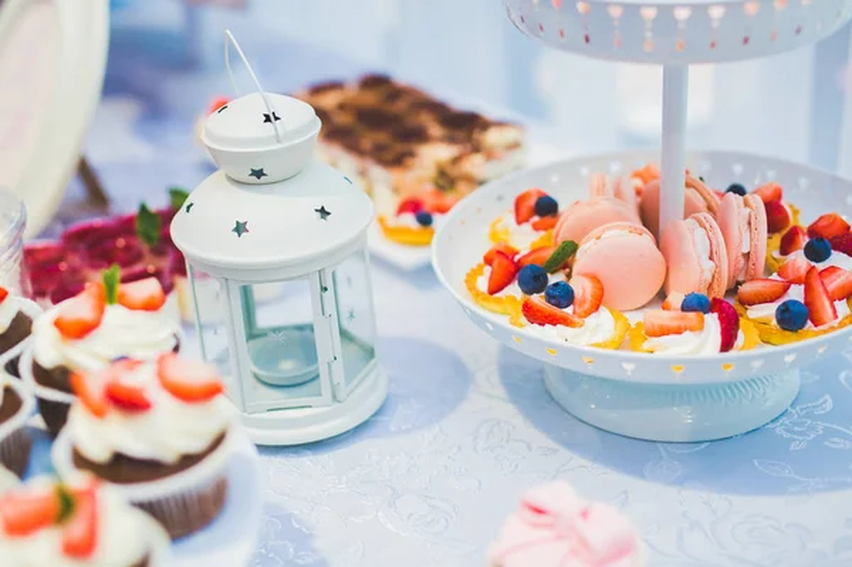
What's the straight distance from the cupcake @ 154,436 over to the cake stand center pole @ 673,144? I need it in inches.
roughly 12.7 inches
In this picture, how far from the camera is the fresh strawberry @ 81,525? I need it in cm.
roughly 70.2 centimetres
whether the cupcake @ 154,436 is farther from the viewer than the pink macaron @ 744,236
no
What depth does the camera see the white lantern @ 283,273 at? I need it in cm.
roughly 86.8 centimetres
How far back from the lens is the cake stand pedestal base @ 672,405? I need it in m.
roughly 0.896 metres
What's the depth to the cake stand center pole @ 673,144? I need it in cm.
roughly 91.1 centimetres
